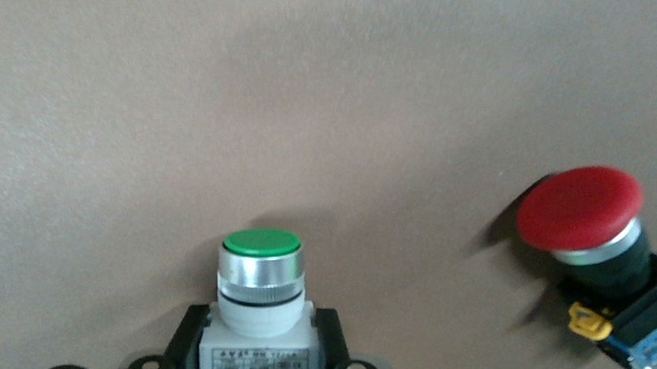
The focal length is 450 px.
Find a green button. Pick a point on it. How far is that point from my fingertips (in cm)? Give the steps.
Where the fingertips would meet: pixel (262, 351), depth ≈ 16.4 cm
Green button: pixel (259, 243), depth ≈ 14.3 cm
Ahead = object depth - fingertip depth = 14.3 - 16.4 = -2.1 cm
Right of the fingertips ≈ 0.1 cm
Down from the fingertips ≈ -4.3 cm
Distance = sqrt(ahead^2 + right^2 + down^2) = sqrt((-2.1)^2 + 0.1^2 + (-4.3)^2) = 4.8 cm
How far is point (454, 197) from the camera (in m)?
0.167
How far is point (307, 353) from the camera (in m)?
0.136
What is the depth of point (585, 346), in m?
0.185
